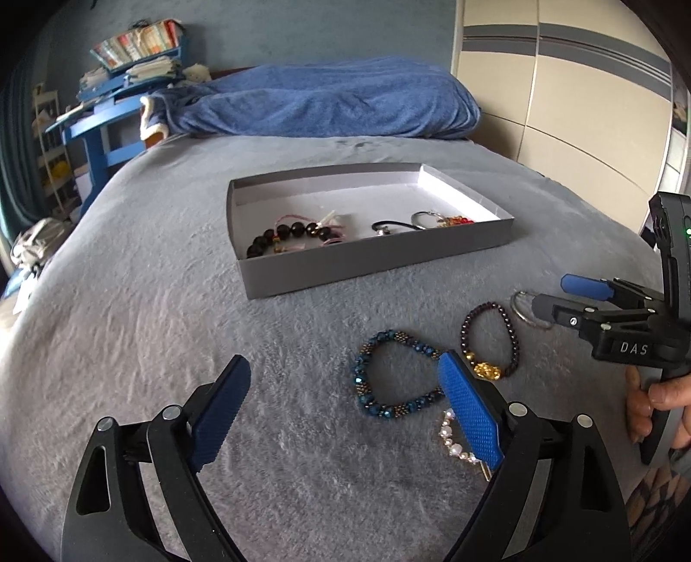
What's farther from the viewpoint: the surface at x=544, y=251 or the surface at x=204, y=354?
The surface at x=544, y=251
The surface at x=563, y=183 — depth?
Approx. 99.4 cm
distance camera the surface at x=340, y=171
Approx. 34.3 cm
Can you tell me which is farther away, the surface at x=444, y=477 or the surface at x=174, y=400?
The surface at x=174, y=400
Tell me how far into the scene the surface at x=349, y=162 sits, measured from the camera.
Approx. 49.9 cm
Estimate, in the real 3D scene, the distance from the surface at x=349, y=162 to the surface at x=204, y=354.
Approx. 46.7 cm
